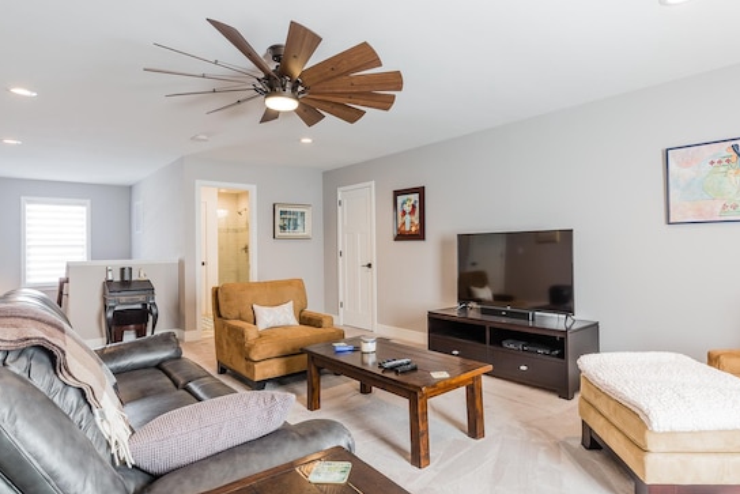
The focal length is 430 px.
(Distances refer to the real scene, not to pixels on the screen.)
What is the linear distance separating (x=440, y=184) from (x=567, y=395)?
2.58 meters

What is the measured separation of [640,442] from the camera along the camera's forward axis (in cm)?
182

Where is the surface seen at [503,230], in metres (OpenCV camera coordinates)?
(1.33, -0.16, 4.25)

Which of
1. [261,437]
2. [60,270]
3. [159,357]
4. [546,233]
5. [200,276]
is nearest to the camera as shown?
[261,437]

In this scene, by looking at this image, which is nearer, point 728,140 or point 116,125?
point 728,140

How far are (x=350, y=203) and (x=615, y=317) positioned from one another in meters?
3.77

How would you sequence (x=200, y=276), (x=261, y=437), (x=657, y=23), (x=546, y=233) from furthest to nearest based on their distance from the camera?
1. (x=200, y=276)
2. (x=546, y=233)
3. (x=657, y=23)
4. (x=261, y=437)

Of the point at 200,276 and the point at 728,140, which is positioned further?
the point at 200,276

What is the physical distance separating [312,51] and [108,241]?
294 inches

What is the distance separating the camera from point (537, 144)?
3946 mm

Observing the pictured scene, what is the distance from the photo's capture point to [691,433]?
5.78 feet

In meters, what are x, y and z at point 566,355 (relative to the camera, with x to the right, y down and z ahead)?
(1.47, 0.81, 3.21)

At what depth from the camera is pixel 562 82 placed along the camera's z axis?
313cm

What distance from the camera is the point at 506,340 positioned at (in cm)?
370

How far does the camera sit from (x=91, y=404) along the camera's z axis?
1.28 metres

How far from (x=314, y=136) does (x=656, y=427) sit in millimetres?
3919

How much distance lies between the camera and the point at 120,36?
243cm

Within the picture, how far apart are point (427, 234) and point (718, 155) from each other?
9.16 feet

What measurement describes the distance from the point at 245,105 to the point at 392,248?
8.46 feet

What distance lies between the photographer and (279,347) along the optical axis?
3480 millimetres

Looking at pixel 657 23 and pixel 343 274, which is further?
pixel 343 274

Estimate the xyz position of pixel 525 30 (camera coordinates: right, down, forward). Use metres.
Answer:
(0.88, -1.22, 2.40)

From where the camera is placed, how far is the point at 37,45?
2.55 m
